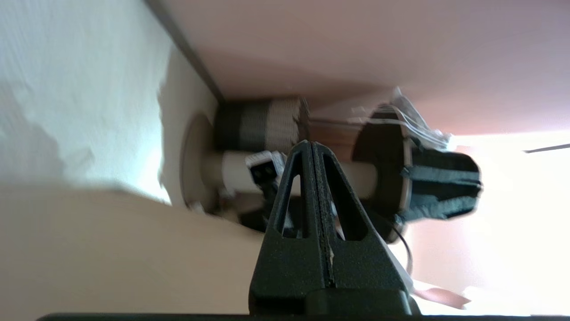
Q: What's the depth to pixel x=358, y=16, in inches? Answer in a sentence.
A: That's 25.9in.
Q: How far back from pixel x=359, y=38 is pixel x=347, y=96 along the optical axis, in inches? Tell me briefly.
A: About 16.5in.
Q: From pixel x=135, y=133, how far is pixel x=358, y=16, in inches? Tell me briefly.
A: Estimated: 22.9in.
Q: Say the depth of pixel x=385, y=94. Report lengths in inches. Tell me briefly.
A: Maybe 44.0in.
Q: Relative to the camera, is pixel x=43, y=160 farther off than pixel x=273, y=26? True or false?
A: False.
